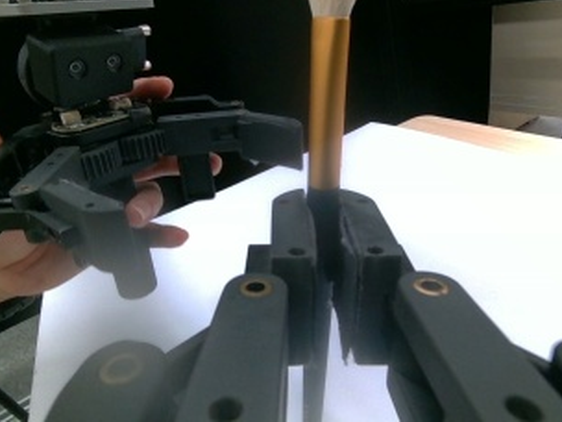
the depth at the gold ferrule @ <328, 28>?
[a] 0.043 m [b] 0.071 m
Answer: b
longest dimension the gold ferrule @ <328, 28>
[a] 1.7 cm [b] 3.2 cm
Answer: b
